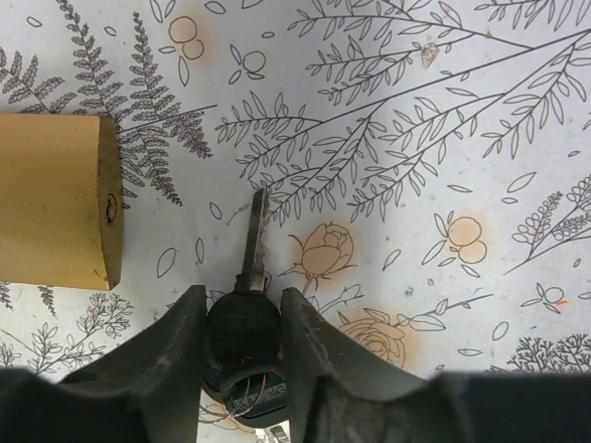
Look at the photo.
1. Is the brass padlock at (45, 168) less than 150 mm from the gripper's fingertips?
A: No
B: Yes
B
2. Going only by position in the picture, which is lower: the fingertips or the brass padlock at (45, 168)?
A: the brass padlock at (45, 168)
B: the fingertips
B
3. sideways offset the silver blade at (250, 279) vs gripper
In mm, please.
Right 2 mm
